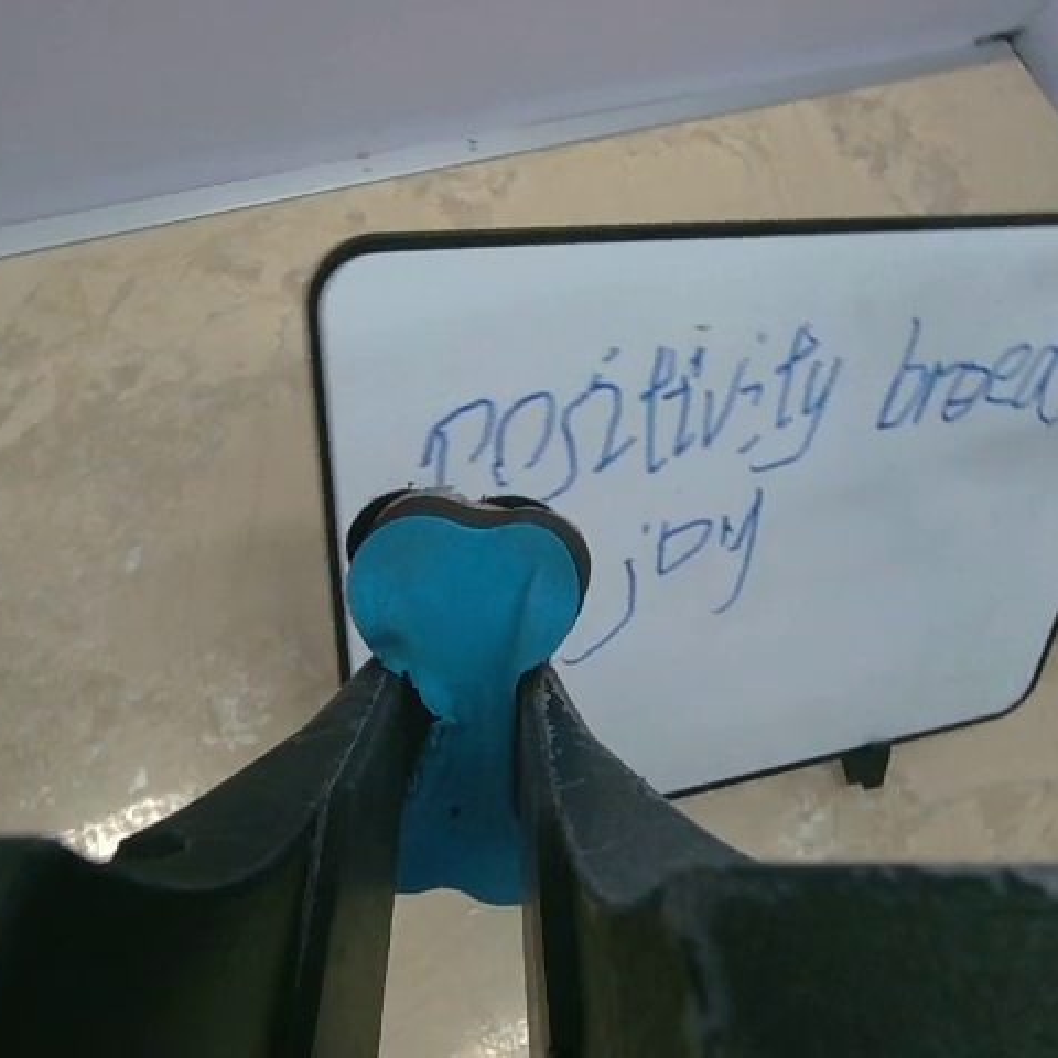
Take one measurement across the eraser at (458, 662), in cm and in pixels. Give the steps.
True size ~ 6.2 cm
Endpoints: (442, 887), (471, 503)
Size in pixels = sqrt((471 - 442)**2 + (887 - 503)**2) = 385 px
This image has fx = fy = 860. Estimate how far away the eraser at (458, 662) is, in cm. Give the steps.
Depth = focal length * true size / size in pixels = 860 * 6.2 / 385 = 13.8 cm
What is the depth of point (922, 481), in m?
0.418
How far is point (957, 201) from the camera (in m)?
0.710
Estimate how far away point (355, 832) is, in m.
0.092
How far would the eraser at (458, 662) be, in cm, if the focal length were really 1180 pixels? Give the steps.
Depth = focal length * true size / size in pixels = 1180 * 6.2 / 385 = 19.0 cm
